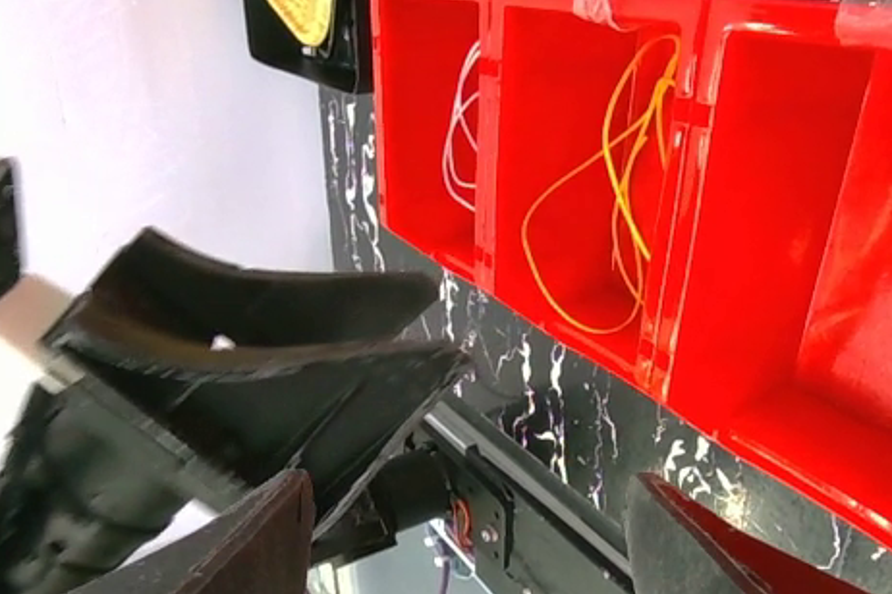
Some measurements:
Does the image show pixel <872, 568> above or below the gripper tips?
Below
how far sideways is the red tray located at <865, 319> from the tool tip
Right 154 millimeters
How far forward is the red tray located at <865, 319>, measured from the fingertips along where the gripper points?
About 127 millimeters
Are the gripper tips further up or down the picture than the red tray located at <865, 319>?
Down
